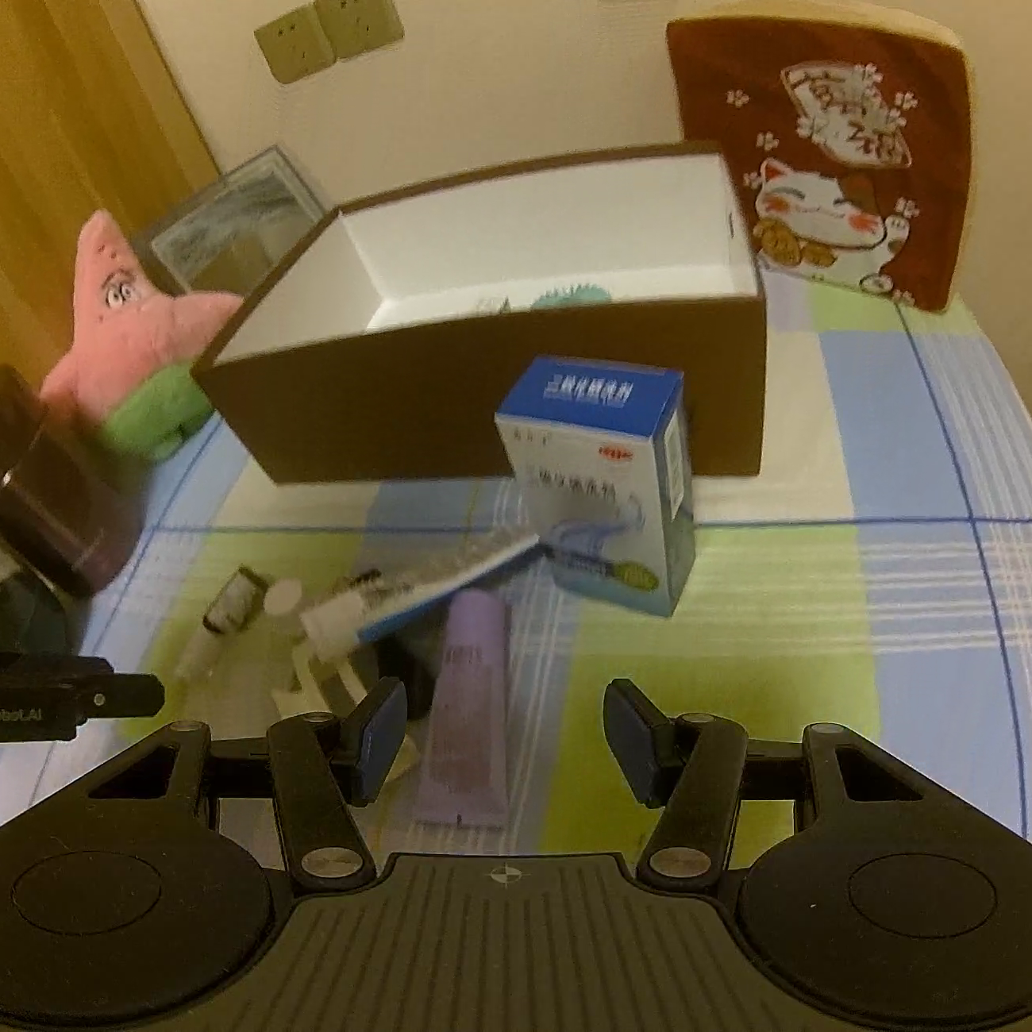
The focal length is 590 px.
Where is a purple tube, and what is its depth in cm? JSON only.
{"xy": [464, 757], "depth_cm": 25.1}
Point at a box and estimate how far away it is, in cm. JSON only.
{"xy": [592, 435], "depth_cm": 20.5}
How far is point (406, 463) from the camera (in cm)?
37.0
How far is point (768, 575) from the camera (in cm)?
27.7
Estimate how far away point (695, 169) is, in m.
0.37
